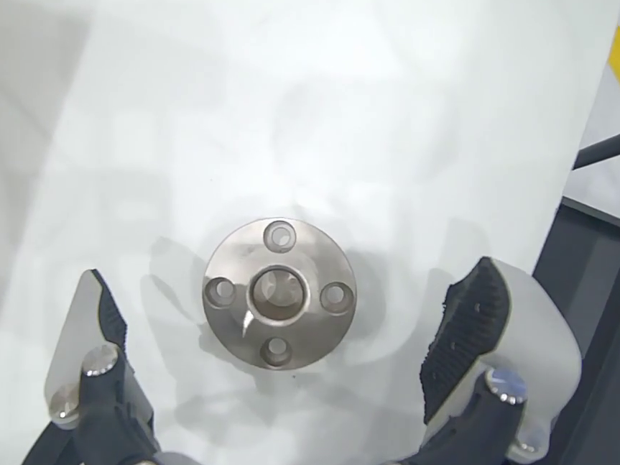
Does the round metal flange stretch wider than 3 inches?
No.
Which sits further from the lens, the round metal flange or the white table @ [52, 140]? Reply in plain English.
The farther one is the white table.
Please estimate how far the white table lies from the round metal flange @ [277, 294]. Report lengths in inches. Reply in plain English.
Straight line: 4.9 inches.
